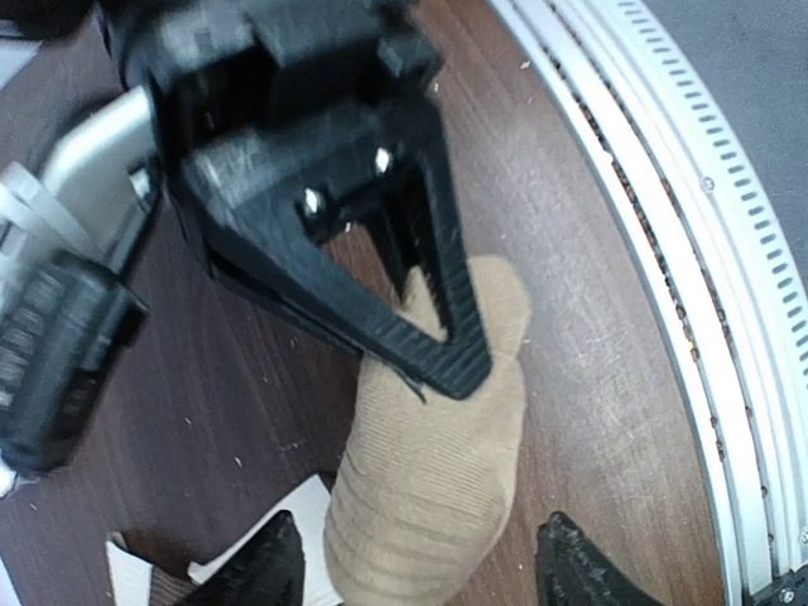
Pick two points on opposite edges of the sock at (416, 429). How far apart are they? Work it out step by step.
Real size ≈ 4.5 cm
Edges: (354, 417), (518, 450)
Apparent size = √((518 − 354)² + (450 − 417)²) = 167 px
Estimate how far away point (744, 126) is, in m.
0.238
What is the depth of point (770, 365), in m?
0.219
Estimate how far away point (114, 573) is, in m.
0.229
